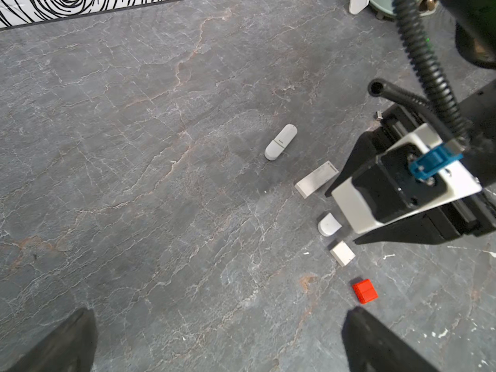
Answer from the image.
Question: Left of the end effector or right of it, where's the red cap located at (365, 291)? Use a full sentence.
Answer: To center on the red cap located at (365, 291), the arm must translate right.

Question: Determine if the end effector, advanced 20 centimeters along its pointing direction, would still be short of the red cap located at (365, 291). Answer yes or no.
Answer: no

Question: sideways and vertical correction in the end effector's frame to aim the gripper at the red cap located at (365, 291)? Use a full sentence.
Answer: The sideways and vertical offset from the gripper's axis to the red cap located at (365, 291) is 13.9 centimeters right and 12.2 centimeters down.

